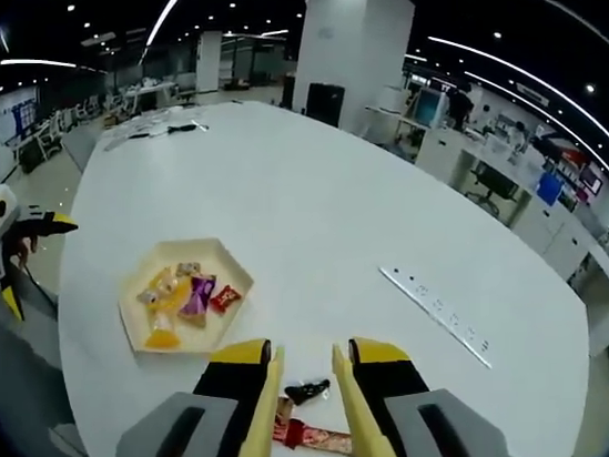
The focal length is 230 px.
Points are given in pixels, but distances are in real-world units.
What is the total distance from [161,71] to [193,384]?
261.87 inches

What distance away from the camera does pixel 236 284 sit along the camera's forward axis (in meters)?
0.337

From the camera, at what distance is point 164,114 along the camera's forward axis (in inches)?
43.92

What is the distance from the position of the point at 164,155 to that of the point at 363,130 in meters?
2.498

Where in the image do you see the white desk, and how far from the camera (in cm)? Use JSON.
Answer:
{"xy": [328, 221], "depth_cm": 50.4}

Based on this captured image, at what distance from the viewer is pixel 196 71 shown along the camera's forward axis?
4527 mm

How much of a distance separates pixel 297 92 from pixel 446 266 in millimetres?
3142

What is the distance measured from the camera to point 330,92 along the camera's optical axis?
2347 mm

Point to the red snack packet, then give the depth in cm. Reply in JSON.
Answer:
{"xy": [314, 436], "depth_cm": 17.9}

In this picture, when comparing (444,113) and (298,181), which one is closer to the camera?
(298,181)

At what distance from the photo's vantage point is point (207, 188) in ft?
1.821

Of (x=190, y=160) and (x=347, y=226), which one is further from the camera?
(x=190, y=160)

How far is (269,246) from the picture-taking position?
1.382 ft

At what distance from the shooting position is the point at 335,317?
0.323 meters

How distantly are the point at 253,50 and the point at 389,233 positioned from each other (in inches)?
261.70

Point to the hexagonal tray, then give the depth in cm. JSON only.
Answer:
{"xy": [133, 337], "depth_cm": 21.9}

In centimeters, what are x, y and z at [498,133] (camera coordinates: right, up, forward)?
(428.6, 218.8, 355.6)

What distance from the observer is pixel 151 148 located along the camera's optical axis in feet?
2.476

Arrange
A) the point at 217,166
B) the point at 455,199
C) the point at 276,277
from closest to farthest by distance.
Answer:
1. the point at 276,277
2. the point at 217,166
3. the point at 455,199

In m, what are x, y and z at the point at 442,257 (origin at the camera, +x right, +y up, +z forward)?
(0.306, -0.063, 0.455)
